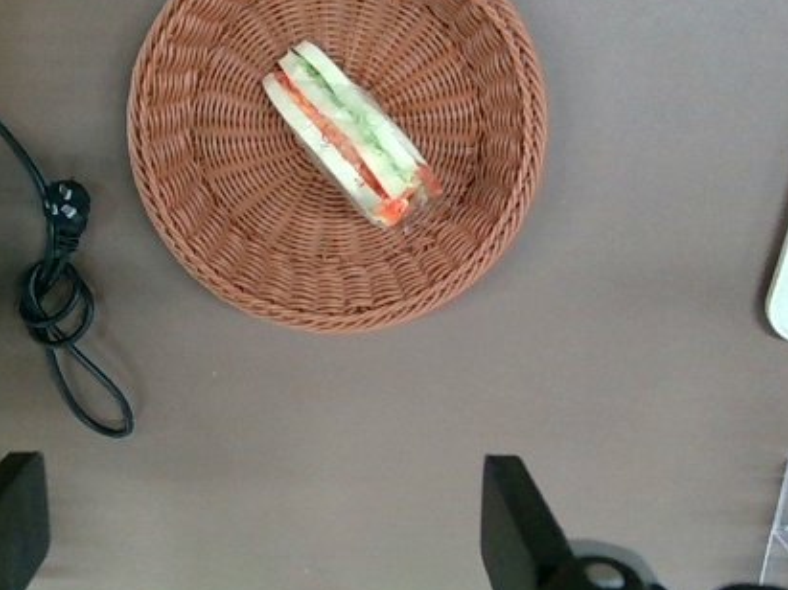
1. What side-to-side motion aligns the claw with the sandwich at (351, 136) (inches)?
Right 1.2 inches.
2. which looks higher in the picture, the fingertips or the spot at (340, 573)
The fingertips.
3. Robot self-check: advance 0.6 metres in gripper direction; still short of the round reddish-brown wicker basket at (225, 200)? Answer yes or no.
No.
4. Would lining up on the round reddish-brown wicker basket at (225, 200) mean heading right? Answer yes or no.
No.
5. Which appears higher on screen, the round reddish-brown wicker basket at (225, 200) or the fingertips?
The round reddish-brown wicker basket at (225, 200).
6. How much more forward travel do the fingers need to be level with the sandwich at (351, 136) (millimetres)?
Approx. 328 millimetres.
